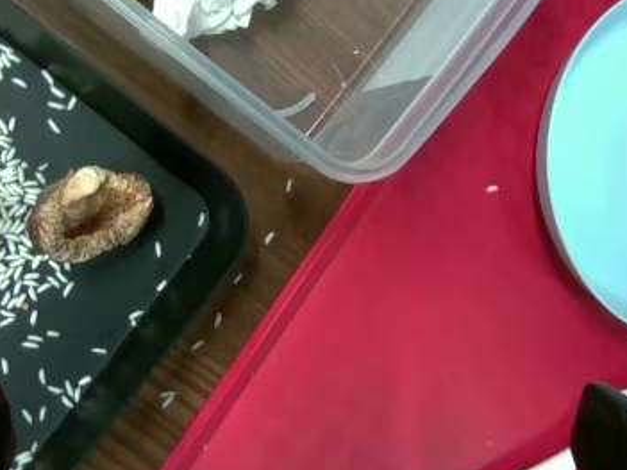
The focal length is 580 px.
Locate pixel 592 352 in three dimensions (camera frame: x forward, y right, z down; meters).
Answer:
(0.311, 0.147, 0.062)

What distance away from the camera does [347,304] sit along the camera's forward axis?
270 mm

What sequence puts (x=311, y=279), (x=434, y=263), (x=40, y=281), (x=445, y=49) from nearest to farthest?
(x=445, y=49)
(x=40, y=281)
(x=311, y=279)
(x=434, y=263)

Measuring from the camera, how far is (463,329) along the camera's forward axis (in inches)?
11.37

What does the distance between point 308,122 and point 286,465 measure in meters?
0.156

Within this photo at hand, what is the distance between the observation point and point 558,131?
0.295 metres

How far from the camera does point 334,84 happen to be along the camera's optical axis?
26.5 centimetres

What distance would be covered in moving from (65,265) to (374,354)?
0.143 m

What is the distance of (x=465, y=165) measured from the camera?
0.283 metres

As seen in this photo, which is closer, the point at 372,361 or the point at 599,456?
the point at 599,456

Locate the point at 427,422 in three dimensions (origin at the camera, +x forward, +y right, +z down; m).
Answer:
(0.287, 0.055, 0.091)

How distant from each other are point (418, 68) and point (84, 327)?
0.168 metres

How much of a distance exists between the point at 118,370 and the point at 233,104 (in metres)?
0.134

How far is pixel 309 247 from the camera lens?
267 millimetres

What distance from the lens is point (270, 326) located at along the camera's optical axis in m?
0.250

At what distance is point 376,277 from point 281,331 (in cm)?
5.1

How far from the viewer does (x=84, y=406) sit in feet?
0.790

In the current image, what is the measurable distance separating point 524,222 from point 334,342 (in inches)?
4.48

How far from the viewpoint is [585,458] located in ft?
0.311

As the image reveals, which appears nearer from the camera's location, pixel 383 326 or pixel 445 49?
pixel 445 49

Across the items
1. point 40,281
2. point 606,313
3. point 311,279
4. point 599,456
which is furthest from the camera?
point 606,313

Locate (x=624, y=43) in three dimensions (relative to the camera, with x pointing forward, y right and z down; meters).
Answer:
(0.303, 0.163, -0.101)

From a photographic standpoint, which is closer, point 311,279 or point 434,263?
point 311,279
